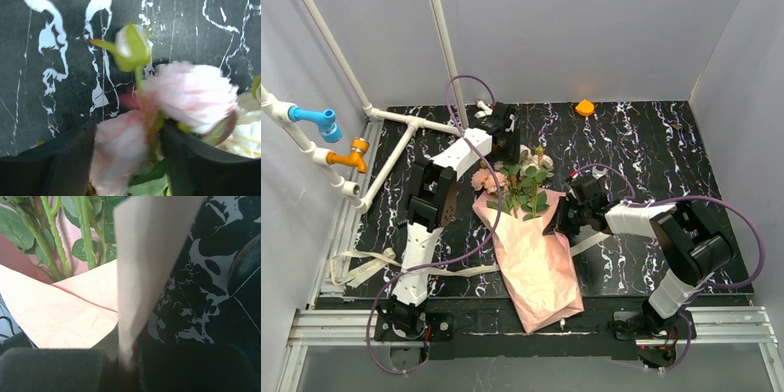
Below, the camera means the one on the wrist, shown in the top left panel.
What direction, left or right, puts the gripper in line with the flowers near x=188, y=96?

Right

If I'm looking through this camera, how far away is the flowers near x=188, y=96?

~11.9 cm

